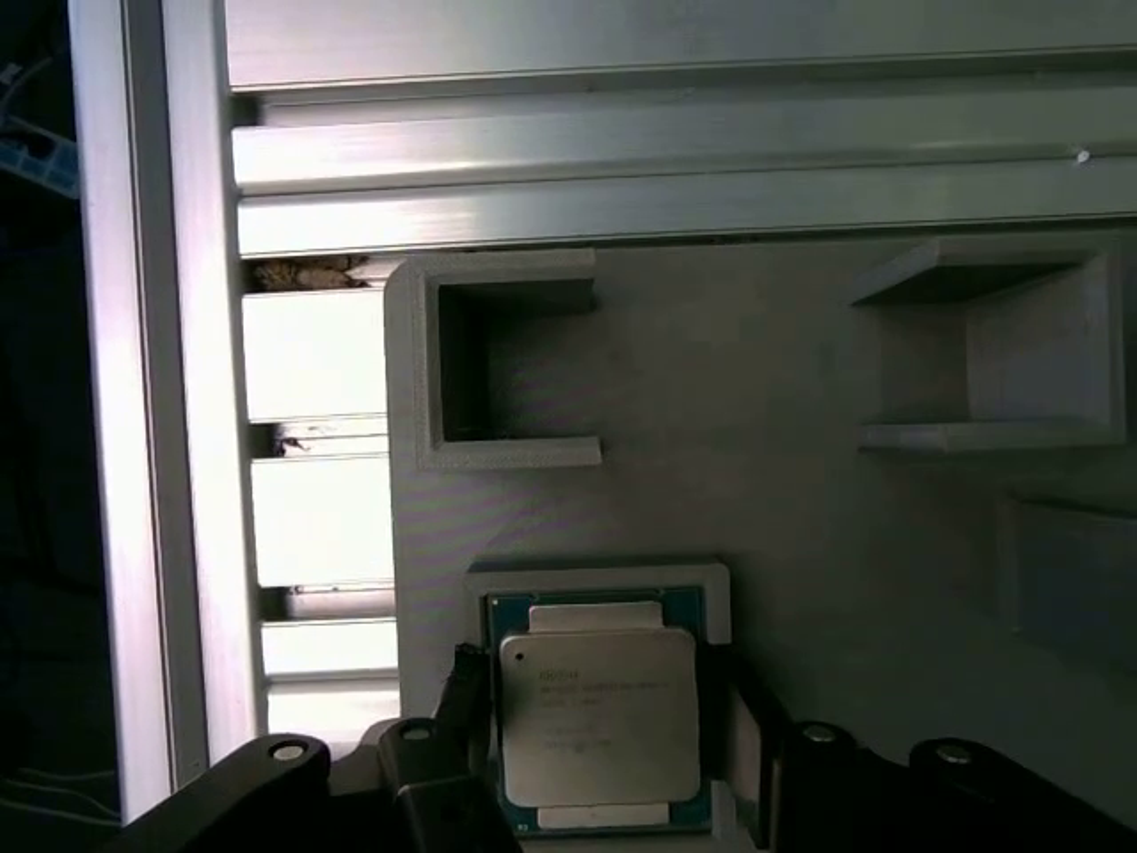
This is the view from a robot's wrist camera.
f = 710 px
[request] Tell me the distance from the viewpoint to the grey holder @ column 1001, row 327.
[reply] 14.9 centimetres
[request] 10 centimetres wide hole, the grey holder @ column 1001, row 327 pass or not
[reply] yes
